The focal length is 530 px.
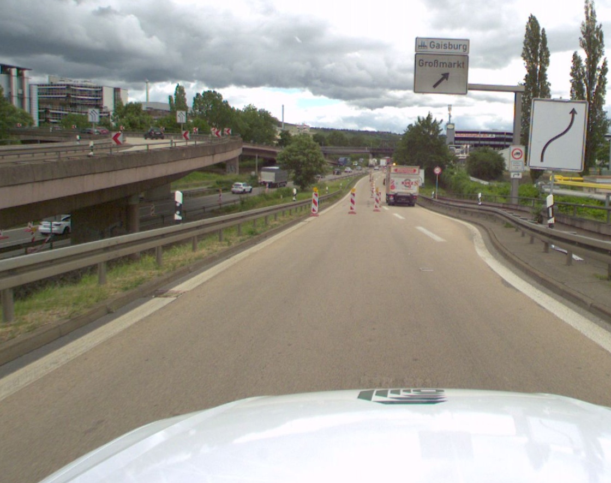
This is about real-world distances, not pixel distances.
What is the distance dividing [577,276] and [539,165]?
4192 millimetres

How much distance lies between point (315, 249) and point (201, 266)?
3554mm

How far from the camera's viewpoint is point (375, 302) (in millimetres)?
7260

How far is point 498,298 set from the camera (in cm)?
721

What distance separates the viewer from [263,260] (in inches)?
455

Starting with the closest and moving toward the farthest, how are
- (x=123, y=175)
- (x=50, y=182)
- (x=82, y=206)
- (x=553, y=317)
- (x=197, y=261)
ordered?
(x=553, y=317), (x=197, y=261), (x=50, y=182), (x=123, y=175), (x=82, y=206)

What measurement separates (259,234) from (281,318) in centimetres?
999

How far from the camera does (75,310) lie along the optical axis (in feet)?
22.0

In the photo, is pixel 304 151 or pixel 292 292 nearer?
pixel 292 292

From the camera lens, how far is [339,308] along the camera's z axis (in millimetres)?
6960

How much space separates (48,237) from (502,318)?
1434 inches

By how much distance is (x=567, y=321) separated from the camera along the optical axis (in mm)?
5858

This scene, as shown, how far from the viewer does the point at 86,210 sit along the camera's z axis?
3319cm

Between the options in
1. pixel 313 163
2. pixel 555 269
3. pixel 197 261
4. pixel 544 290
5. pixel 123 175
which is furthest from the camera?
pixel 313 163

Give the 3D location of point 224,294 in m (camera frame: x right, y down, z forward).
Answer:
(-1.09, 0.73, 8.06)

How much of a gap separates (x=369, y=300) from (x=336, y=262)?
3.80m

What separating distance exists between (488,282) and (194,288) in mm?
4666

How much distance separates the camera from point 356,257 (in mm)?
11787

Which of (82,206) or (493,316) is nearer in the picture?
(493,316)

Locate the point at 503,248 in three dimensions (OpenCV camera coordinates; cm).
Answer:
(492, 18, 1248)

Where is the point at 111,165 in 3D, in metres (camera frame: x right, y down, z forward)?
(-7.29, -2.98, 21.91)

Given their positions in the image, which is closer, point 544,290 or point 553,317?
point 553,317

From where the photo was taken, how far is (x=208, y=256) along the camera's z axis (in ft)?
37.5
